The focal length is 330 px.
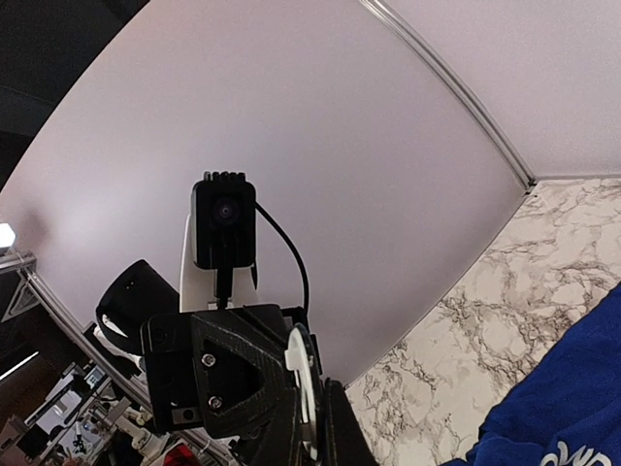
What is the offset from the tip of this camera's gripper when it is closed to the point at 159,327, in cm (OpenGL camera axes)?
(-7.5, 0.2, -6.4)

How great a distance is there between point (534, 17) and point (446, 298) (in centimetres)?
52.8

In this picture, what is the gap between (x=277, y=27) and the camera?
2.104ft

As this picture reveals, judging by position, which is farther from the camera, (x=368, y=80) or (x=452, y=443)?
(x=368, y=80)

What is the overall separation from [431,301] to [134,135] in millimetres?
740

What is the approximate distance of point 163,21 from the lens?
625mm

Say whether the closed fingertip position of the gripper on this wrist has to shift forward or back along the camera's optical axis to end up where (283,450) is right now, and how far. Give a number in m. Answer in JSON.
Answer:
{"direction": "back", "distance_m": 0.033}

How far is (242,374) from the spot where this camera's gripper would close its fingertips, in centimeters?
6.6

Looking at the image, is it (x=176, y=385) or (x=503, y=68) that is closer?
(x=176, y=385)

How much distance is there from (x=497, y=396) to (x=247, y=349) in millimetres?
380

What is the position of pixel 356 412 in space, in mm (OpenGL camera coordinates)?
(98, -330, -544)

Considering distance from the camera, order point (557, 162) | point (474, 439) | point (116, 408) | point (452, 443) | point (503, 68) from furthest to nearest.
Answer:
point (116, 408) > point (557, 162) > point (503, 68) > point (452, 443) > point (474, 439)

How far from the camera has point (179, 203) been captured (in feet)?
2.170

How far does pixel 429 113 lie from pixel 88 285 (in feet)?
2.849

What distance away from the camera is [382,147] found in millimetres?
673

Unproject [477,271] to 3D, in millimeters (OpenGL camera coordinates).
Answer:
(339, -79, -586)

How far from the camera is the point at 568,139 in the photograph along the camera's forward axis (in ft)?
1.581

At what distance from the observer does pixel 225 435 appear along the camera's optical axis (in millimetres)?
137

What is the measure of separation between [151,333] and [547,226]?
24.42 inches

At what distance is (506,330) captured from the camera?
1.363 ft

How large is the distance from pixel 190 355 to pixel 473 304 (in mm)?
515

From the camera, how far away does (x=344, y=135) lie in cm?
66.7

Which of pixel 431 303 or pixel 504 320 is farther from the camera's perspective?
pixel 431 303

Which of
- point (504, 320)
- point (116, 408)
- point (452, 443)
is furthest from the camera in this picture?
point (116, 408)

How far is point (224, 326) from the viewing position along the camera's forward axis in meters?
0.145

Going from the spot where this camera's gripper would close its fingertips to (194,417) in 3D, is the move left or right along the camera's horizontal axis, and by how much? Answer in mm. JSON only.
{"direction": "left", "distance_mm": 61}

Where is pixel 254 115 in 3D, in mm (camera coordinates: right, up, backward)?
(-98, 237, -655)
